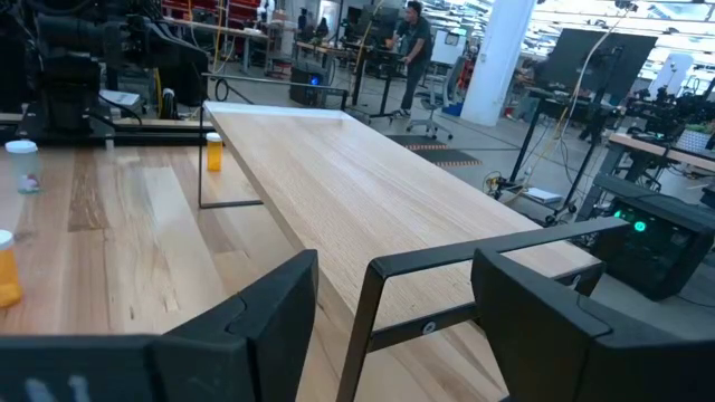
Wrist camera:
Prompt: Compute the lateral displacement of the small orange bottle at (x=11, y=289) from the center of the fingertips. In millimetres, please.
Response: 308 left

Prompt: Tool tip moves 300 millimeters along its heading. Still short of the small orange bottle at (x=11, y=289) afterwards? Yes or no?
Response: No.

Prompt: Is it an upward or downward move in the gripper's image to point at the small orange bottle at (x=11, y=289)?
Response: down

